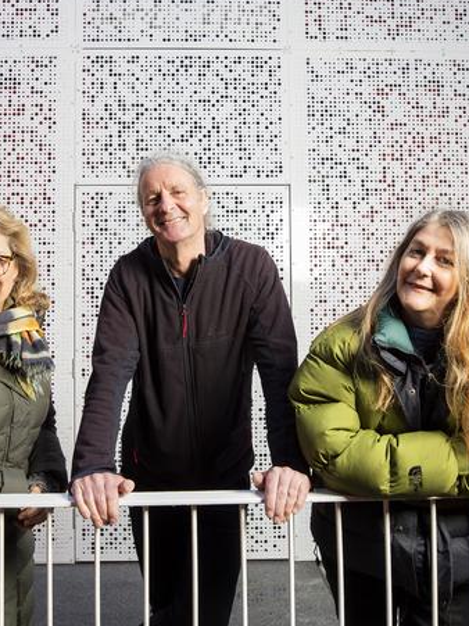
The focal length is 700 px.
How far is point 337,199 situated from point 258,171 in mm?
474

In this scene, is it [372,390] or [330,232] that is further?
[330,232]

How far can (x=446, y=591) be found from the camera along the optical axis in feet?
5.28

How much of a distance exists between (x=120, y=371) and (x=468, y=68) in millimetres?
3109

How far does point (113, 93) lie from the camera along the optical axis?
3.89 m

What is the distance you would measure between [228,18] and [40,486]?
3068 mm

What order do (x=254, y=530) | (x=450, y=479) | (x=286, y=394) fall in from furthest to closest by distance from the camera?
1. (x=254, y=530)
2. (x=286, y=394)
3. (x=450, y=479)

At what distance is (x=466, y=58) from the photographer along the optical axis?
4057 mm

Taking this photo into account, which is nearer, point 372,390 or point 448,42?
point 372,390

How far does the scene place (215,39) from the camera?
3927 millimetres

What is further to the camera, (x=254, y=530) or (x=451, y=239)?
(x=254, y=530)

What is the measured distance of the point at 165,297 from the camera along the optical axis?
1.95m

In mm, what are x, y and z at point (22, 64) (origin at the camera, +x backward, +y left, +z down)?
(-3851, 1174, -1375)

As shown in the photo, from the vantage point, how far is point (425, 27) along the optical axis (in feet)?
13.3

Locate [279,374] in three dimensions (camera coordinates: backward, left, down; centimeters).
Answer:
(-193, -12, 17)

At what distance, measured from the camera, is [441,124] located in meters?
4.06

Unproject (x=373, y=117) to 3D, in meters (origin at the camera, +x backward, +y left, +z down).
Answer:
(-4.02, -0.78, -1.10)

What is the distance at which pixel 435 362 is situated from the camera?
1.63m

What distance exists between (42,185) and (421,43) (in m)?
2.28

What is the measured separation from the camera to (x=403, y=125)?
13.3ft

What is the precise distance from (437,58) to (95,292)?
7.68 ft

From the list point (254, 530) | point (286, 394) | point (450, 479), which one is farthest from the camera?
point (254, 530)

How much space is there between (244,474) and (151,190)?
32.9 inches
